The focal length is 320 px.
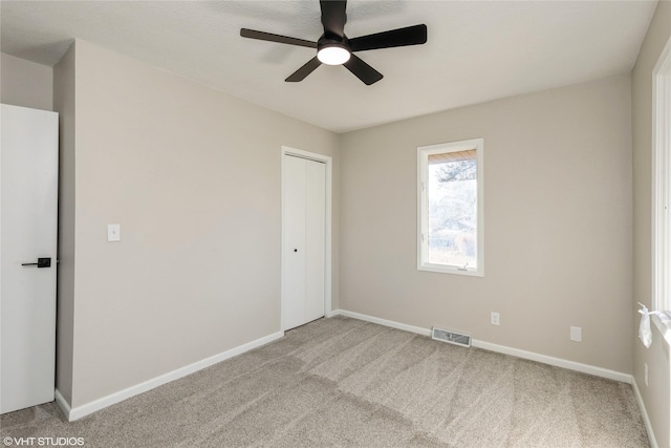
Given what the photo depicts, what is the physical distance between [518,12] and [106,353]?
343 cm

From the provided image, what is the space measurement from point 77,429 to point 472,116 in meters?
4.06

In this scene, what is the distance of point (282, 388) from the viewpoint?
248cm

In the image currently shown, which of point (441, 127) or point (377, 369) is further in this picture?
point (441, 127)

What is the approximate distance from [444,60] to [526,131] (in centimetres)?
120

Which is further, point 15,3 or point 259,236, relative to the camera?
point 259,236

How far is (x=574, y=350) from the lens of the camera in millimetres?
2777

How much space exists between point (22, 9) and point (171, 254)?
173 cm

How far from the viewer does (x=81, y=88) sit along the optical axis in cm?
213

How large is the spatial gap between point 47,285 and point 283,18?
242cm

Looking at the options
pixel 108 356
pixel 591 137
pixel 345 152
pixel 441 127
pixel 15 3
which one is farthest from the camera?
pixel 345 152

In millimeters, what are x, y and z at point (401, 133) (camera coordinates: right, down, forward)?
(783, -1077, 3820)

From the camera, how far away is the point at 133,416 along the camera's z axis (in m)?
2.14

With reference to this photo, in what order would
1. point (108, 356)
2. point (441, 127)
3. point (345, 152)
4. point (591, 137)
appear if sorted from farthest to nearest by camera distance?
point (345, 152)
point (441, 127)
point (591, 137)
point (108, 356)

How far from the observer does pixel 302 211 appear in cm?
398

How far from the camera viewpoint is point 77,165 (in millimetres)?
2117

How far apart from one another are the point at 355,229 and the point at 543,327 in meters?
2.28

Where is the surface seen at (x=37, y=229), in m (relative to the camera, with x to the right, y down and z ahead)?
(-2.06, 0.04, 2.21)

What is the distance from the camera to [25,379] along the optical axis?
2.20 meters

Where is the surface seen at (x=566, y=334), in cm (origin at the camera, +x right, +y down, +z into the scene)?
(203, 97, 281)

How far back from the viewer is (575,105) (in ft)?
9.00

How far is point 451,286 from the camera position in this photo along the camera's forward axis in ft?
11.3

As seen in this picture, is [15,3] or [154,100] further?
[154,100]
